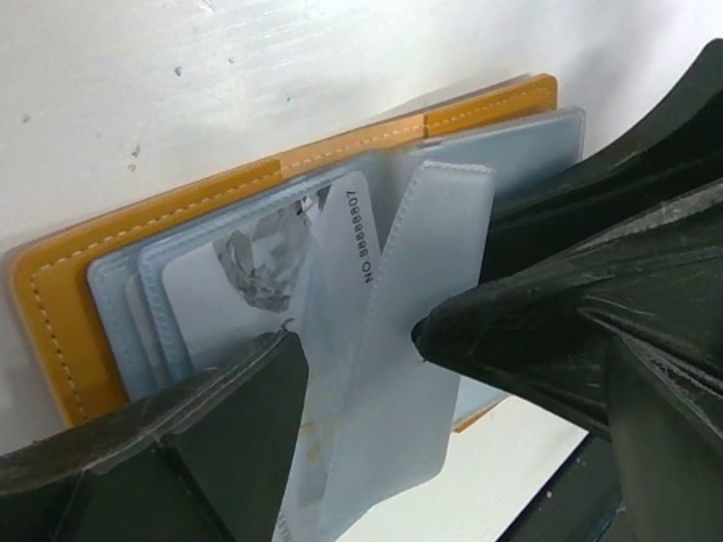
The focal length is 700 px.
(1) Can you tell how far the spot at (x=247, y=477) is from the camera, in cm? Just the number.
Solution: 12
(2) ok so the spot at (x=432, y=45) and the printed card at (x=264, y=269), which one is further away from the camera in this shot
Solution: spot at (x=432, y=45)
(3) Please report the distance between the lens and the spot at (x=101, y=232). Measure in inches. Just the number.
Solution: 5
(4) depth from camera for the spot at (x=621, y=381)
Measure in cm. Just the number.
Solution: 13
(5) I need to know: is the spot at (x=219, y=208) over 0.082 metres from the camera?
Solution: Yep
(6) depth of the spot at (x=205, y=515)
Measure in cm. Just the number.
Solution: 10
